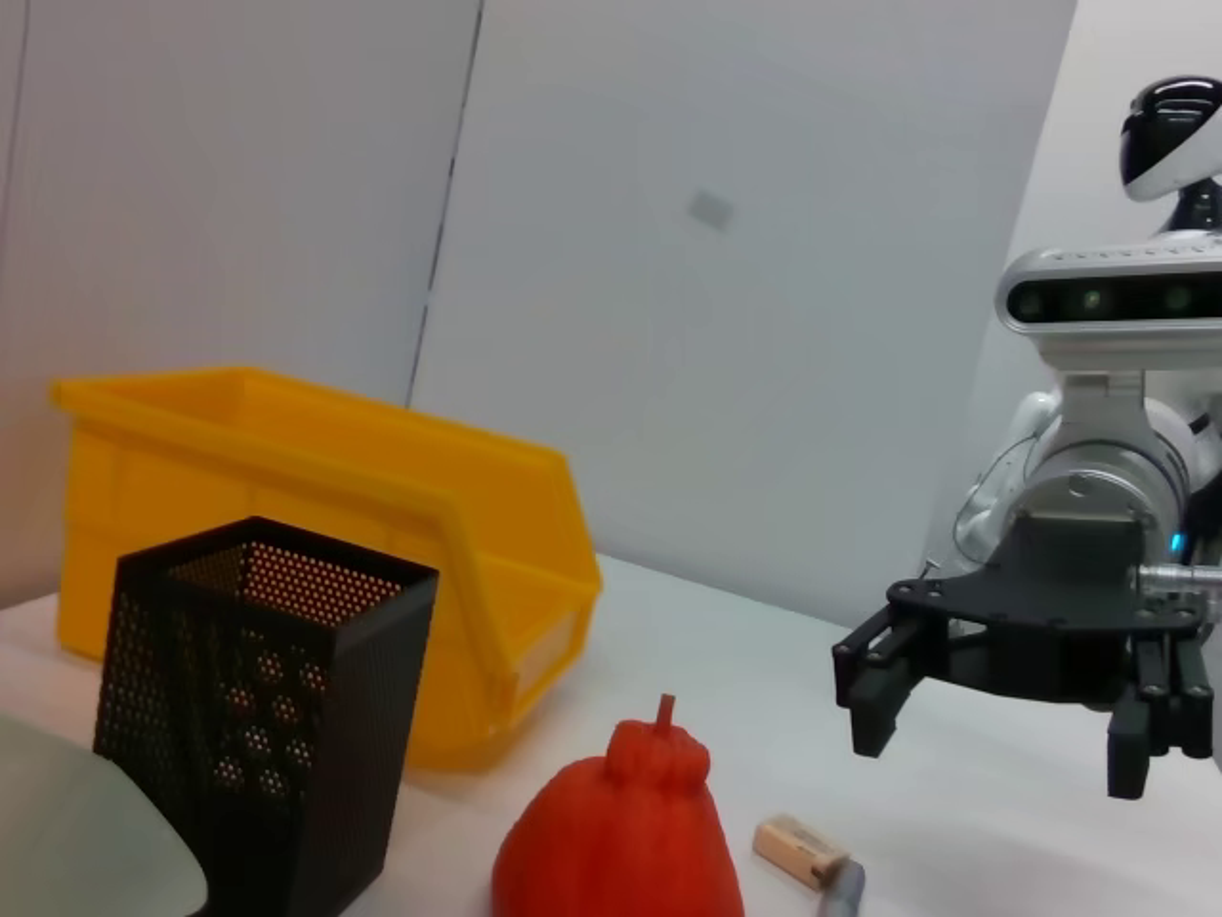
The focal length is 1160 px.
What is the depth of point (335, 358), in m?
0.78
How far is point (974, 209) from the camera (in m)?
0.78
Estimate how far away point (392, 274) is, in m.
0.82
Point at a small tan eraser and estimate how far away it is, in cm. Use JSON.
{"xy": [795, 849], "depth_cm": 46.0}
